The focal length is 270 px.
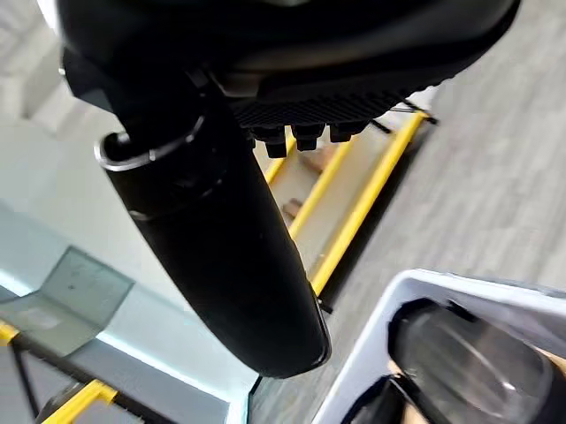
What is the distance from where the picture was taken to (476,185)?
1203mm

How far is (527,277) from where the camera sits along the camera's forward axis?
74.7 centimetres

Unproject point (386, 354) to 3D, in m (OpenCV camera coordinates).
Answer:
(0.188, 0.245, 0.474)

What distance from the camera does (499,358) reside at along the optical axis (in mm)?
284

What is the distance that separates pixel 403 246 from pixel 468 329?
4.116 ft

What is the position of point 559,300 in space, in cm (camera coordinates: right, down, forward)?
(24.4, 7.3, 22.8)

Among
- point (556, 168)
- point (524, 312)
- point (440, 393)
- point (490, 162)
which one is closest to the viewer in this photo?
point (524, 312)

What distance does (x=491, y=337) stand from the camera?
30.3 centimetres

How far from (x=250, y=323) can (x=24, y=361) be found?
4.220 ft

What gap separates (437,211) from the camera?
4.543ft

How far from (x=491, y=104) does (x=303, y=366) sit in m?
1.92

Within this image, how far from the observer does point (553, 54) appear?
1.17 meters

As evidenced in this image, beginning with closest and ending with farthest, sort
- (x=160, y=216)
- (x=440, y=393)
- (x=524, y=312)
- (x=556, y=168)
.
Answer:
(x=160, y=216) → (x=524, y=312) → (x=440, y=393) → (x=556, y=168)

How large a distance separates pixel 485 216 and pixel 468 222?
8.0 centimetres

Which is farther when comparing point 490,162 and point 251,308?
point 490,162

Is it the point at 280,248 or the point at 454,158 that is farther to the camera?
the point at 454,158

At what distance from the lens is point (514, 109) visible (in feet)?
4.06

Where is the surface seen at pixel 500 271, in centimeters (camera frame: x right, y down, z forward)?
(69.8, 17.0, 84.1)

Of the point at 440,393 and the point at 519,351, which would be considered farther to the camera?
the point at 440,393

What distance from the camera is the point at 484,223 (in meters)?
1.02

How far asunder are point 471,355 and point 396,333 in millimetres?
152

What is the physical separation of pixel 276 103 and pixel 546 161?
1.26 metres

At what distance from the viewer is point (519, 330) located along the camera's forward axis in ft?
0.93
